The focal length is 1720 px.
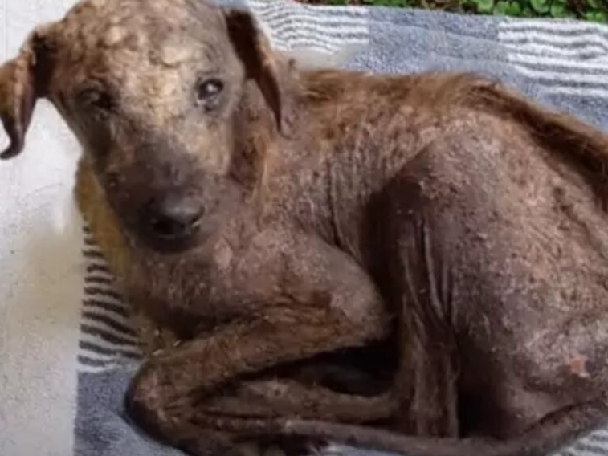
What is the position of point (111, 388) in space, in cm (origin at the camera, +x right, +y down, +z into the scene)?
(-14, 11, 121)

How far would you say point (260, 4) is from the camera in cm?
147

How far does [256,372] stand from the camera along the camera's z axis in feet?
3.56

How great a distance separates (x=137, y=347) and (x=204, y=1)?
0.90ft

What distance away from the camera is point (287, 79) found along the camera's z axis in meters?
1.04

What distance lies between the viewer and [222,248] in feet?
3.41

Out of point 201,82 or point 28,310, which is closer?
point 201,82

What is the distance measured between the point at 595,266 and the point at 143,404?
30cm

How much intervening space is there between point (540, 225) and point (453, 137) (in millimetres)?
76

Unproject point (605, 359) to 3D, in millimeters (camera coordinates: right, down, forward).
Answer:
(190, 83, 1081)

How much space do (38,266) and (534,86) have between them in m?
0.41

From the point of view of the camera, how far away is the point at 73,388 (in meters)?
1.23

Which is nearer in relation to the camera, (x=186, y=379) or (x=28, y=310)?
(x=186, y=379)

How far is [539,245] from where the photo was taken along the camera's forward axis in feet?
3.44

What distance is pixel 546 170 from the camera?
1.07 meters

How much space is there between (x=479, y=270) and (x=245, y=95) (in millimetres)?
177

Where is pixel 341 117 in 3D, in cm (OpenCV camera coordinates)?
(2, -7, 107)

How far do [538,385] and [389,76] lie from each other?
22 cm

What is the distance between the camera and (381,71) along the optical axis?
1362mm

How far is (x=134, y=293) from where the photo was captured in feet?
3.63

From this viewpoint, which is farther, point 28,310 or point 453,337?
point 28,310
